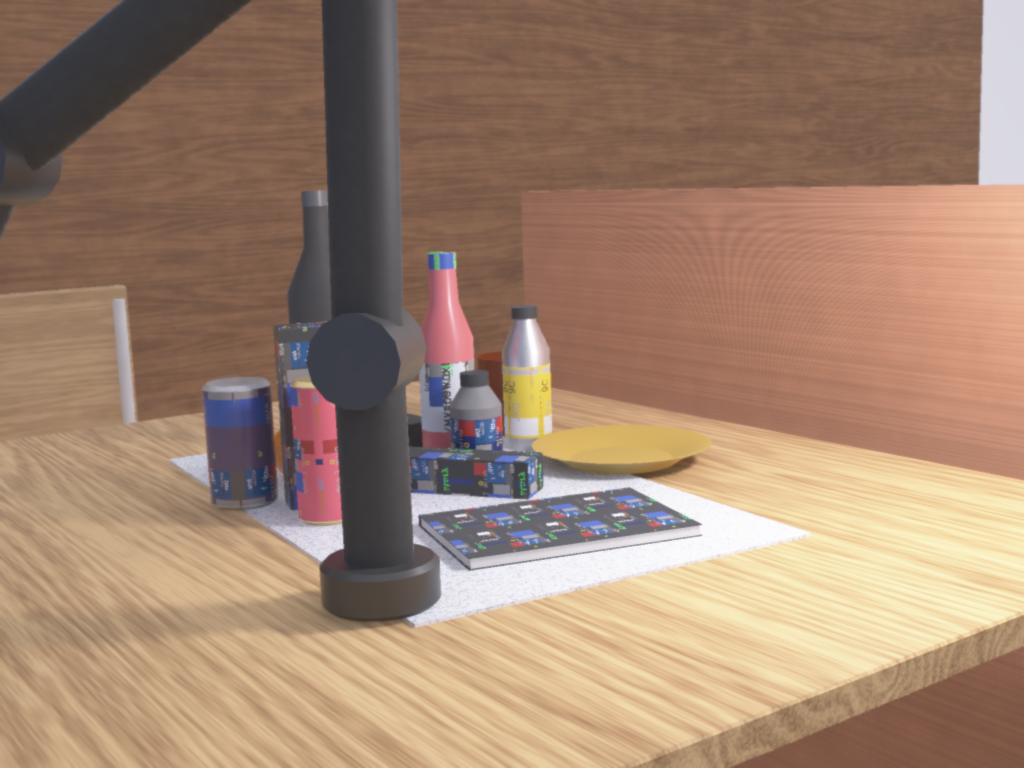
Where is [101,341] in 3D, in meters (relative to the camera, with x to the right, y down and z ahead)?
(-0.918, -0.095, 2.809)

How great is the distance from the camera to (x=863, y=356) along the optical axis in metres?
1.515

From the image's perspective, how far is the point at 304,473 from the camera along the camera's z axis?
114.6cm

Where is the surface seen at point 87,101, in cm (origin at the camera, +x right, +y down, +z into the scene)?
(-29.2, -19.4, 86.4)

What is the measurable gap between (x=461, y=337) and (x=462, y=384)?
0.074 m

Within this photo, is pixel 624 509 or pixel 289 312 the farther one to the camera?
pixel 289 312

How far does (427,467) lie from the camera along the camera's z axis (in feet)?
4.104

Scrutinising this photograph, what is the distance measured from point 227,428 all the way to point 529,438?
0.370m

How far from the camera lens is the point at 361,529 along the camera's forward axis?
90.7cm

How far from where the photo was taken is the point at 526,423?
142.5 cm

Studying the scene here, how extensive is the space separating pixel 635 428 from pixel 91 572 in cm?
64.1

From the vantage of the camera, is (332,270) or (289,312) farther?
(289,312)

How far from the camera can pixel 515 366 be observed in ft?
4.649

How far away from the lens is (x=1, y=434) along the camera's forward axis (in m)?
2.710

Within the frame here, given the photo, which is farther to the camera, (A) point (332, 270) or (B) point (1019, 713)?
(B) point (1019, 713)

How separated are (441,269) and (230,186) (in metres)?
2.603

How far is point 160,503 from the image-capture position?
1.268 metres

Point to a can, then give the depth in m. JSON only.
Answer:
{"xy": [240, 443], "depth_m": 1.205}
